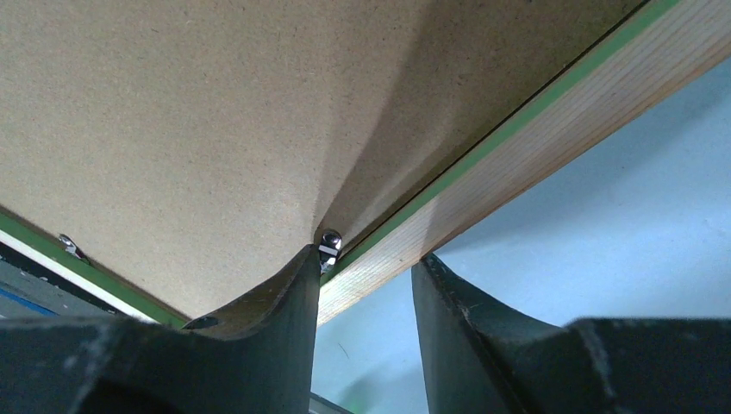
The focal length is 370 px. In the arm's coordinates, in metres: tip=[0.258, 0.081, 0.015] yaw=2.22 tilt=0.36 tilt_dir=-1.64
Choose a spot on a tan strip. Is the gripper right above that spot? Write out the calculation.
Tan strip: pixel (681, 47)
Going straight down, the gripper lands at: (367, 251)
Error right in the picture ≈ 0.071 m
Error up in the picture ≈ 0.084 m
Picture right, in the arm's axes = (cos(yaw), sin(yaw)) = (cos(2.22), sin(2.22)) = (-0.605, 0.797)
Picture up, in the arm's axes = (-sin(yaw), cos(yaw)) = (-0.797, -0.605)
Move = error right · picture right + error up · picture up = 0.071 · (-0.605, 0.797) + 0.084 · (-0.797, -0.605) = (-0.110, 0.006) m
New position = tip + move = (0.258, 0.081) + (-0.110, 0.006) = (0.148, 0.087) m
Length of the move = √((-0.110)² + 0.006²) = 0.110 m
Lined up (within 0.02 m)? 0.110 ≥ 0.02, so no
